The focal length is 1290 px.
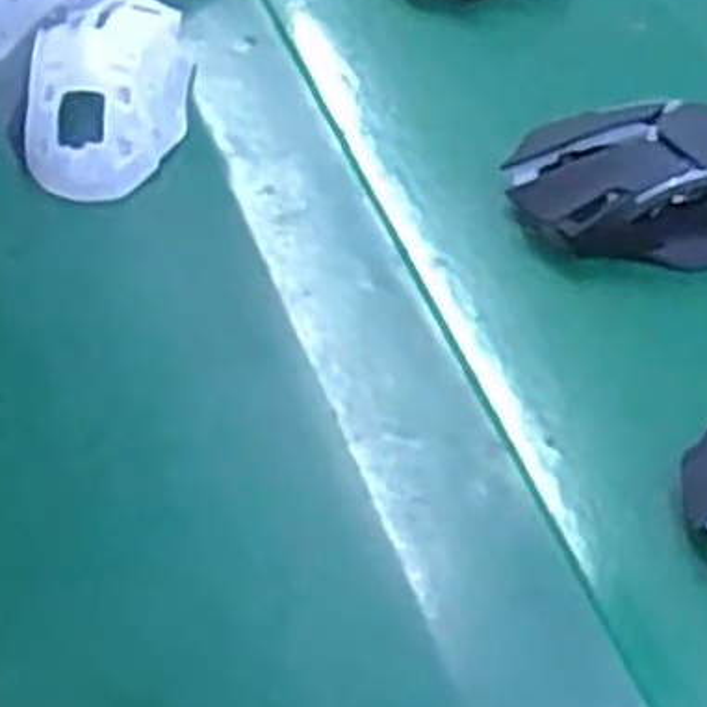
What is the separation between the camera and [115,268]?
504 millimetres

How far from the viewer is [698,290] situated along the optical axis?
1.627 feet

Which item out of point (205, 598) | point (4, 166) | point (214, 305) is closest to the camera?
point (205, 598)

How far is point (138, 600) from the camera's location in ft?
1.35

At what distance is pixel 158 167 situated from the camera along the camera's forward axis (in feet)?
1.75

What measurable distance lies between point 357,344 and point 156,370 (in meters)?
0.07

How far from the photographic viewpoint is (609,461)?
443 millimetres

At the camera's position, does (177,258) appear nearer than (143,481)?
No

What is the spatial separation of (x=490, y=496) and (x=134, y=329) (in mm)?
148

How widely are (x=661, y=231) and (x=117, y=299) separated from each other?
0.681ft

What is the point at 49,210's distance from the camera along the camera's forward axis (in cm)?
52.3

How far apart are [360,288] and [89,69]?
147 millimetres

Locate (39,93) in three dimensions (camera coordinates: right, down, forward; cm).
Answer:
(-12.7, -10.5, 52.6)

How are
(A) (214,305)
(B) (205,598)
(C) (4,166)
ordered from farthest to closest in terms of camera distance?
(C) (4,166) → (A) (214,305) → (B) (205,598)

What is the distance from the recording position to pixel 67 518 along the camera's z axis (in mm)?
430

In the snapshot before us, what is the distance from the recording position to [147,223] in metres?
0.52

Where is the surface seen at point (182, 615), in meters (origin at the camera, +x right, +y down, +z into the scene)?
(-0.054, 0.083, 0.408)

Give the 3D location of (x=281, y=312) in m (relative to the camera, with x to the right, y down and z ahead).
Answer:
(-0.027, -0.015, 0.480)

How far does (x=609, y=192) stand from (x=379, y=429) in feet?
0.42

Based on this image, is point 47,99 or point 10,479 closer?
point 10,479

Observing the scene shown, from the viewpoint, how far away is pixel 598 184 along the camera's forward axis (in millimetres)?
488

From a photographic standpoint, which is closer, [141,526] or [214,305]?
[141,526]

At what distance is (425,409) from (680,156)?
0.14 meters
